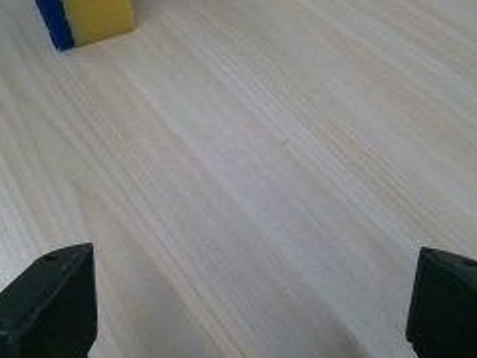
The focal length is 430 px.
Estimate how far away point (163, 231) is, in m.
0.141
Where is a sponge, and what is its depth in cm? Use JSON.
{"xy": [86, 20], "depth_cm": 17.1}
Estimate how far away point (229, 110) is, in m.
0.162
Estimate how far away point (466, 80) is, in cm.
16.3
